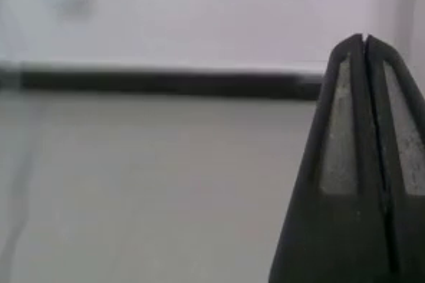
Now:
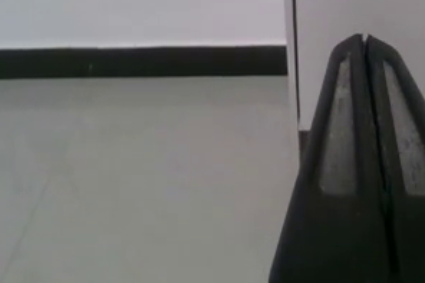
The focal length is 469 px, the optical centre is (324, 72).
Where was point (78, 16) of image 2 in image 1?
[186, 40]
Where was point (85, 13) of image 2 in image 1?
[193, 37]
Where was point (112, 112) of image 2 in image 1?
[210, 131]
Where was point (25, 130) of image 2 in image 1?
[131, 143]
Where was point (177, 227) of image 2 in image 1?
[275, 242]
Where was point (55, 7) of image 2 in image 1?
[167, 31]
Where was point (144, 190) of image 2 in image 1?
[242, 205]
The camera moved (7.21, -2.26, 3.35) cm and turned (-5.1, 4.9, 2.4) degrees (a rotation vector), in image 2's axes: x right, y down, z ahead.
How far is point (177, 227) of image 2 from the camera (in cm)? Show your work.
In image 1: (275, 242)
Lens distortion: small
Corrected for the turn = (275, 242) rotated by (5.1, -4.9, -2.4) degrees = (242, 201)
Shift in x = 242 - 177 = 65 px
Pixels from centre = 242 - 324 = -82 px
Depth = (focal length * move right - pixels from centre * move ahead) / shift = (469 * 7.21 - (-82) * 3.35) / 65 = (3381.49 - (-274.7)) / 65 = 3656.19 / 65 = 56.2 cm
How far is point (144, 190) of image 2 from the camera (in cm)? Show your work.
In image 1: (242, 205)
Lens distortion: small
Corrected for the turn = (242, 205) rotated by (5.1, -4.9, -2.4) degrees = (207, 167)
Shift in x = 207 - 144 = 63 px
Pixels from centre = 207 - 324 = -117 px
Depth = (focal length * move right - pixels from centre * move ahead) / shift = (469 * 7.21 - (-117) * 3.35) / 63 = (3381.49 - (-391.95)) / 63 = 3773.44 / 63 = 59.9 cm
